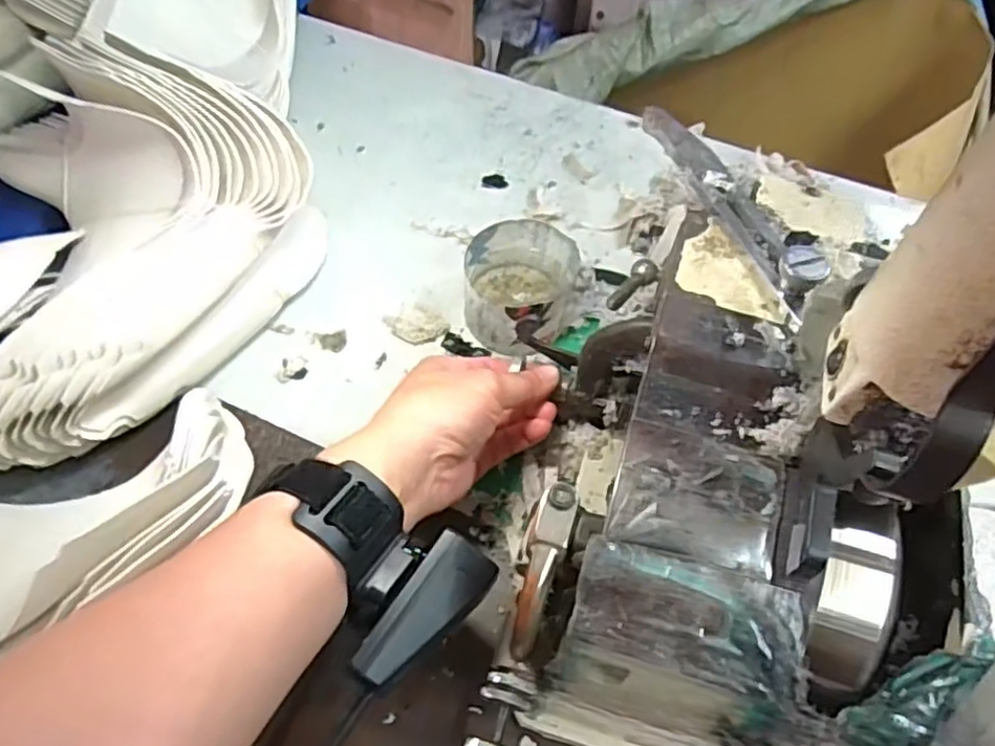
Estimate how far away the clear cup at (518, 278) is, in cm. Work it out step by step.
Edges: (523, 218), (523, 356)
Physical size ≈ 8.7 cm
Size in pixels = 356 - 218 = 138 px
Focal length ≈ 700 px
Depth = focal length × physical size / size in pixels = 700 × 8.7 / 138 = 44.1 cm
